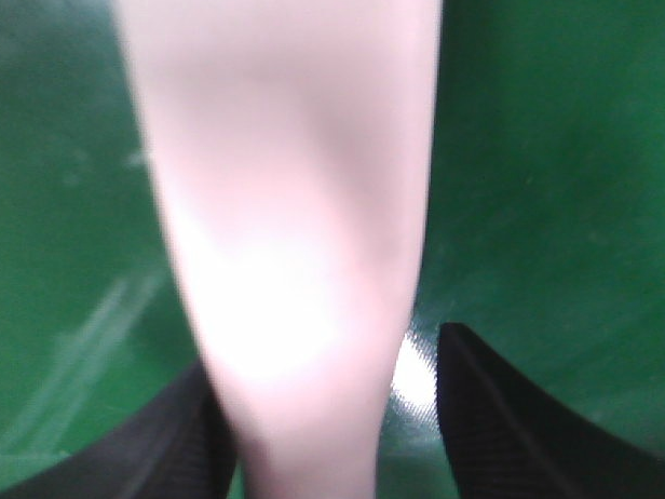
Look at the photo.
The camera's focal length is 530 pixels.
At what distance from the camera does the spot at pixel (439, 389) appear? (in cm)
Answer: 11.7 centimetres
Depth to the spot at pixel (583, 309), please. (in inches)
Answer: 6.1 inches
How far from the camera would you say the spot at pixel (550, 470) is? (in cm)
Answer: 6.5 centimetres
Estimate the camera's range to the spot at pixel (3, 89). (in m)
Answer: 0.126 metres
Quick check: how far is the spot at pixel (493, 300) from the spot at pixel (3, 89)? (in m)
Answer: 0.137 metres
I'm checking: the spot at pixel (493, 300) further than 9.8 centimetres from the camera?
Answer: yes
